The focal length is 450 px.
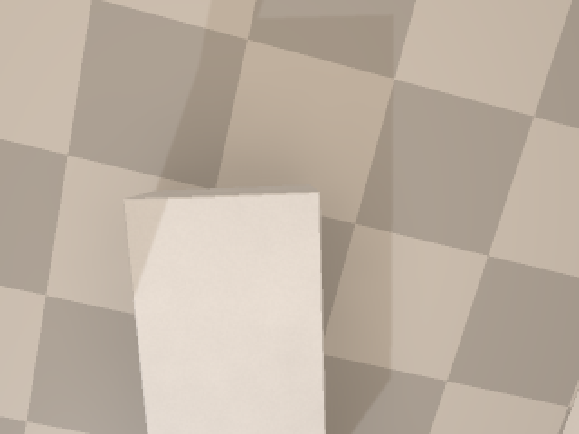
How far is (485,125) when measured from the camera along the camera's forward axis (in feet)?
0.482

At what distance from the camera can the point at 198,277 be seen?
0.116 m

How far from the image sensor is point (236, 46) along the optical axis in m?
0.141

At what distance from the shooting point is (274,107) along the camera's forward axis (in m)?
0.144

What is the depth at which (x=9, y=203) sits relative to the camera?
0.144 meters

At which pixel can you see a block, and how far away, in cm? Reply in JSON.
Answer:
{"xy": [232, 371], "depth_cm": 11.9}

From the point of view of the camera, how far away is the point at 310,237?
0.116m

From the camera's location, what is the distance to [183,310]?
0.117 meters
